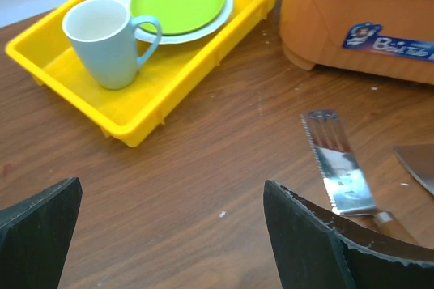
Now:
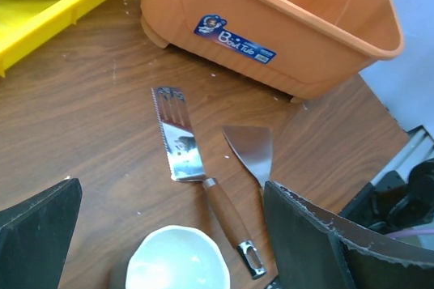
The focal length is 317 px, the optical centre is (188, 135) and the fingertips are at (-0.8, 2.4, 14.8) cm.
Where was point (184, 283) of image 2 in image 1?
out of view
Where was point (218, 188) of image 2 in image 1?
[395, 224]
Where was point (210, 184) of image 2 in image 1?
[383, 219]
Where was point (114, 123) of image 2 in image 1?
[264, 156]
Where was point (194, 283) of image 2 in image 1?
out of view
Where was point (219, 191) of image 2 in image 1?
[397, 228]
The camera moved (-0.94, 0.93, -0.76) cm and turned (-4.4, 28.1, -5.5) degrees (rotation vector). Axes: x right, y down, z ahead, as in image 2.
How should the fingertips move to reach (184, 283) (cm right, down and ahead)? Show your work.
In image 1: out of view, so can't triangulate
Depth ≈ 28.6 cm
Right of the camera ≈ -0.4 cm
Down from the camera ≈ 13.5 cm
Offset = (right, down, depth) − fingertips = (-0.4, 13.5, 28.6) − (-0.8, 2.4, 14.8) = (0.4, 11.1, 13.8) cm
If I closed now, would that point be between the fingertips? no
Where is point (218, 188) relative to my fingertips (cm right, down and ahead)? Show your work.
In image 1: (395, 224)
Lens distortion: small, but the shift is too small to rely on once the turn is undone
Depth ≈ 37.9 cm
Right of the camera = (x − centre x) × depth ÷ focal length = (218 − 188) × 37.9 ÷ 317 = 3.6 cm
Down from the camera = (y − centre y) × depth ÷ focal length = (188 − 135) × 37.9 ÷ 317 = 6.3 cm
Offset = (right, down, depth) − fingertips = (3.6, 6.3, 37.9) − (-0.8, 2.4, 14.8) = (4.4, 3.9, 23.1) cm
If I closed now, would that point be between the fingertips? no
